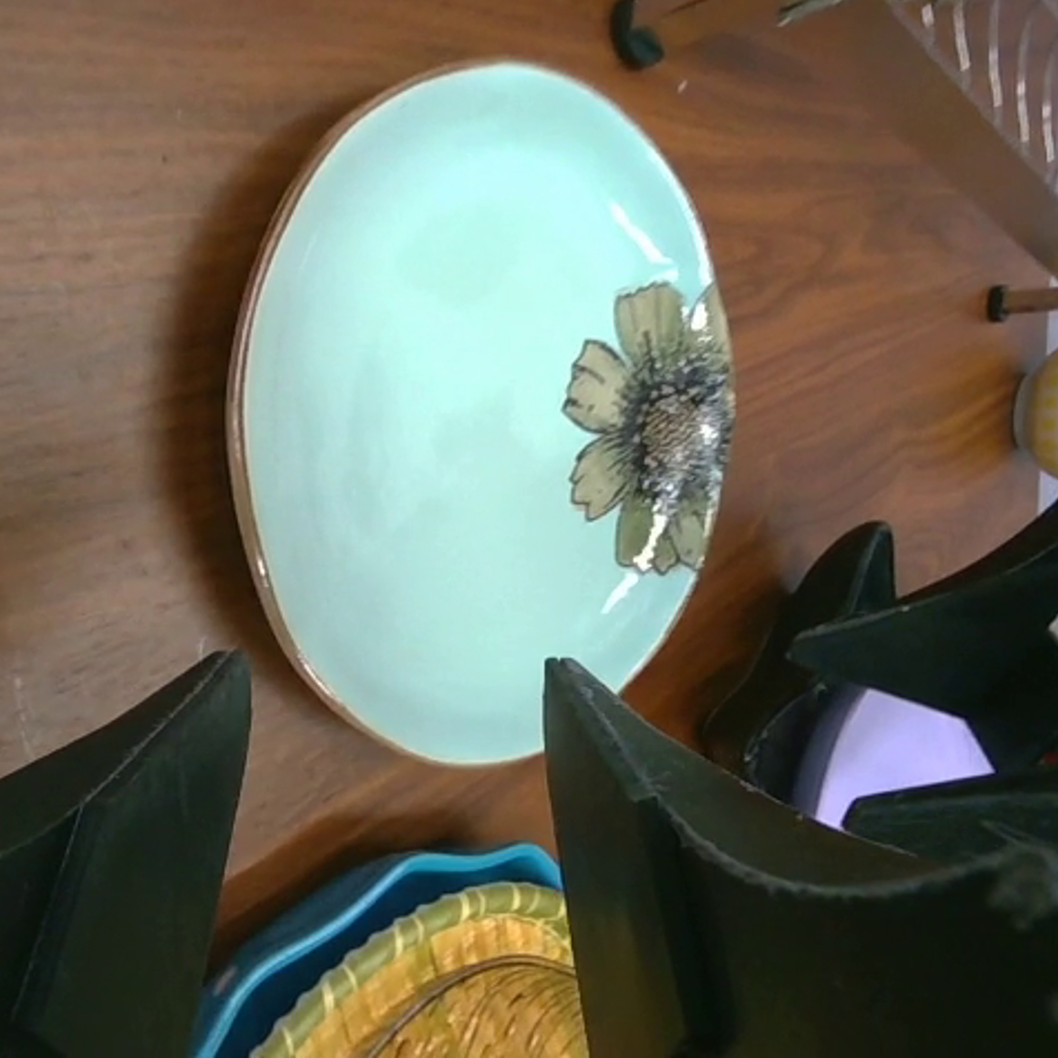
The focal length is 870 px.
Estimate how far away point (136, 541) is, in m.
0.201
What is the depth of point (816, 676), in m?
0.353
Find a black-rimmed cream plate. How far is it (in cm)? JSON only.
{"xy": [481, 412], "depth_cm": 25.8}
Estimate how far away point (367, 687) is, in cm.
22.3
